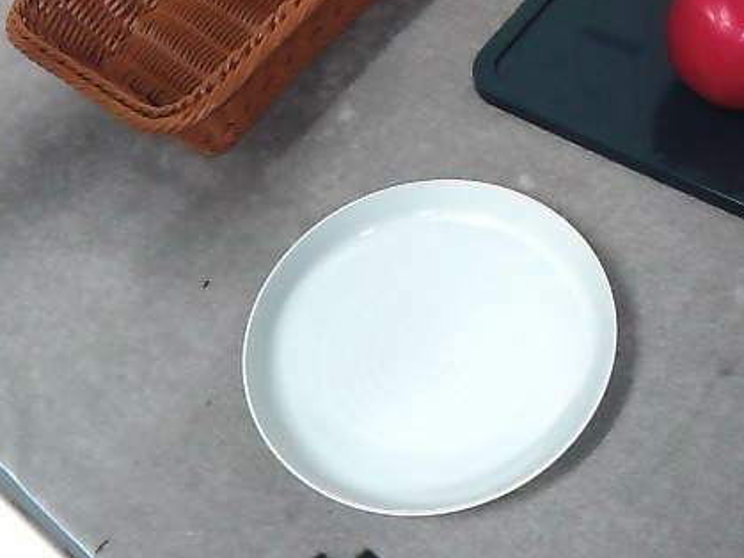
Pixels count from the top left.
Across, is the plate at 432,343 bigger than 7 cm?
Yep.
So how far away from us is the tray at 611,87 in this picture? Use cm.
It's 44.3 cm away.
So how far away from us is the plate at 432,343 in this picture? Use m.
Somewhere near 0.407 m.
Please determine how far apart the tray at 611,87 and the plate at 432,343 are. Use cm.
Estimated: 17.9 cm.
